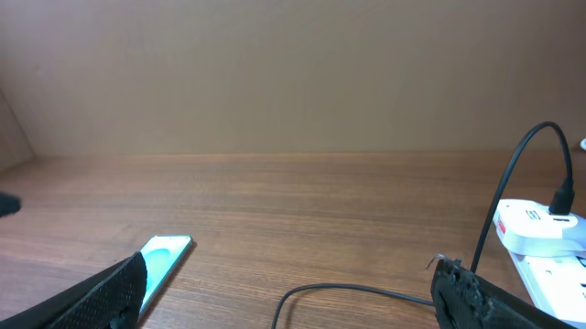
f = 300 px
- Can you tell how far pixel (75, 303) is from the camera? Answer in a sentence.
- From where the picture was taken, pixel (75, 303) is about 2.5 in away.
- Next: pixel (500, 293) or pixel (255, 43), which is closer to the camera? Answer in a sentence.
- Of pixel (500, 293) and pixel (255, 43), the shallower in depth is pixel (500, 293).
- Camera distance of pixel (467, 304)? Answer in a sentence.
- The distance between the camera and pixel (467, 304) comes out to 3.0 in.
